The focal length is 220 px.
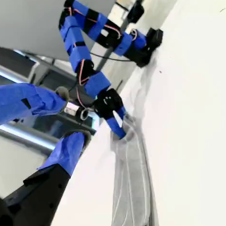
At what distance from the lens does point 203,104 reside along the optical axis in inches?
12.14

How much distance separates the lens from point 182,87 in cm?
37.8

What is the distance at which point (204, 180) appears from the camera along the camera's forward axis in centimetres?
25.3

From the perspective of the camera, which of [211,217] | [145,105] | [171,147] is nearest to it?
[211,217]

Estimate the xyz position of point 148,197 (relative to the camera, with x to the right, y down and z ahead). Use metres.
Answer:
(0.052, 0.125, 0.325)

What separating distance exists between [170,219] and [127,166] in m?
0.16

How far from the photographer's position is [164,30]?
1.886 feet

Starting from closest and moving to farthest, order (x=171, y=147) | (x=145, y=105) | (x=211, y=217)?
(x=211, y=217) < (x=171, y=147) < (x=145, y=105)

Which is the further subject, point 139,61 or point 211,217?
point 139,61

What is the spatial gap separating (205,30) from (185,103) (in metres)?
0.15

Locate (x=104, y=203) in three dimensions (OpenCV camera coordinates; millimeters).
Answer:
(-18, 186, 448)

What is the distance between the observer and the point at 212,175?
246mm

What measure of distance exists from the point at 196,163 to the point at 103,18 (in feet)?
1.45

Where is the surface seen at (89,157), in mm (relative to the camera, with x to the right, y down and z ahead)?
(-75, 139, 684)

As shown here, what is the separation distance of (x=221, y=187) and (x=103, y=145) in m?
0.40

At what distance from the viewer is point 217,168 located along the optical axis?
24.4cm

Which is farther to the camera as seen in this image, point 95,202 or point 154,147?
point 95,202

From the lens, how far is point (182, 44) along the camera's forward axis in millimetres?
450

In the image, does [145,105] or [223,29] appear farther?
[145,105]

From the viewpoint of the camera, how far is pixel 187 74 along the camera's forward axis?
0.38 m

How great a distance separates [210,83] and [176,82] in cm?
9.1

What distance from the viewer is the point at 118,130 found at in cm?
52.1

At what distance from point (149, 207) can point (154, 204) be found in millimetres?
11
